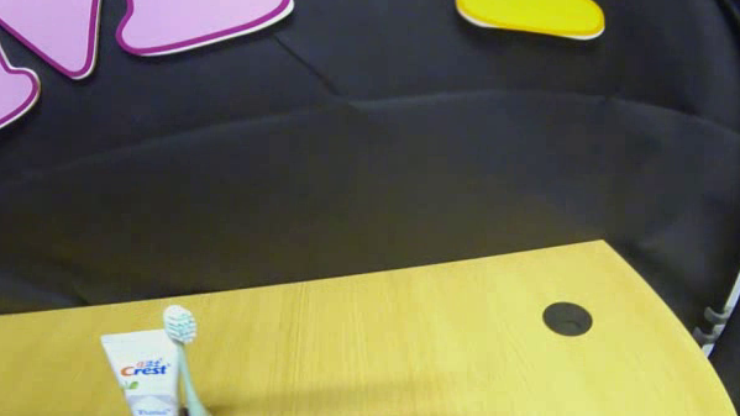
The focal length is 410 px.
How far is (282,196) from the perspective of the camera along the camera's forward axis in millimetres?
391

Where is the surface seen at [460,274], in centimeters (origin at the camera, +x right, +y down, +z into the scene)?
(10.7, 8.2, 44.9)

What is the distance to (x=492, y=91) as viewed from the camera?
0.360 meters

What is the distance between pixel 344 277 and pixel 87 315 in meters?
0.382

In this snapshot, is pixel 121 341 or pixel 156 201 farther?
pixel 156 201

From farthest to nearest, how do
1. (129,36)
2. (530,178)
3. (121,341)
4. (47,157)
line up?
(530,178) → (47,157) → (129,36) → (121,341)

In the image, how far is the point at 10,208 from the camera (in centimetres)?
32.5

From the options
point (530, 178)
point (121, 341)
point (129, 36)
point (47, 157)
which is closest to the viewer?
point (121, 341)

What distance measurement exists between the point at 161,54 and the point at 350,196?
0.236 m

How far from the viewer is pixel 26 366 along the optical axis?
0.340m

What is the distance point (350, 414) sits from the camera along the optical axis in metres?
0.278

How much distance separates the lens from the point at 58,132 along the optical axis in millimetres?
295

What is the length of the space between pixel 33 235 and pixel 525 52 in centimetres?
59.6

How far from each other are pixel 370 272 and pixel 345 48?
0.286 metres

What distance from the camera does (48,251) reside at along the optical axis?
37.8cm

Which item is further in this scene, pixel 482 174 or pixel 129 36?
pixel 482 174

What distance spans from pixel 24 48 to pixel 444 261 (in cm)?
51.8

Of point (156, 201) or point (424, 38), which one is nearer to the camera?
point (424, 38)

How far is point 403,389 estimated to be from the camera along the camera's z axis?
299 millimetres

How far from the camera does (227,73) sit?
12.19 inches

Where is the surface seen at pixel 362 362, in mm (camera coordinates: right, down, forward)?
(-1, 156, 335)

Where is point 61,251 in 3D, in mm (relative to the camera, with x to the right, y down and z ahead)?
(-378, 48, 382)

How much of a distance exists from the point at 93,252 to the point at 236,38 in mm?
333
